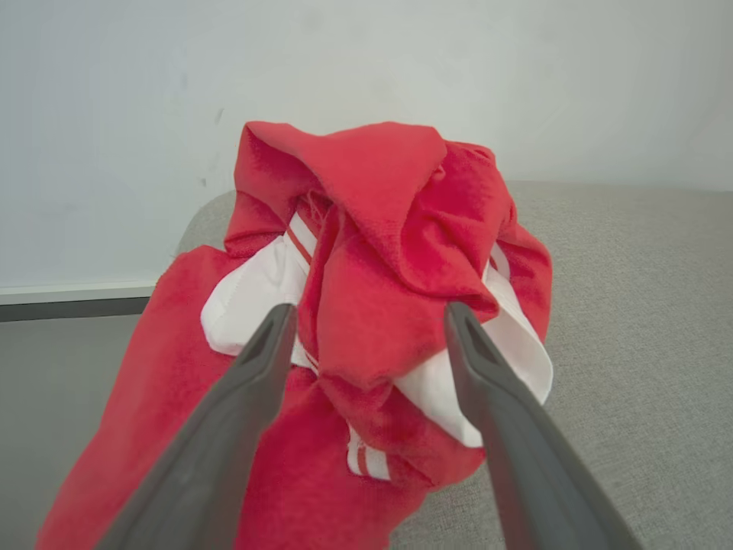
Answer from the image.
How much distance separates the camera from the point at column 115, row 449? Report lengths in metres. 0.154 metres
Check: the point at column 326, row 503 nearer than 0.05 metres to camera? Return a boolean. false
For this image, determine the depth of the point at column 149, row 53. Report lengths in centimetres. 42.9 centimetres
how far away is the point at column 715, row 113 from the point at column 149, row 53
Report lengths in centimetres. 78.3 centimetres
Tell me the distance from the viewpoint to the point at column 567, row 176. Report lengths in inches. 23.6 inches
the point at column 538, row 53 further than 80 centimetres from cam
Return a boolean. false
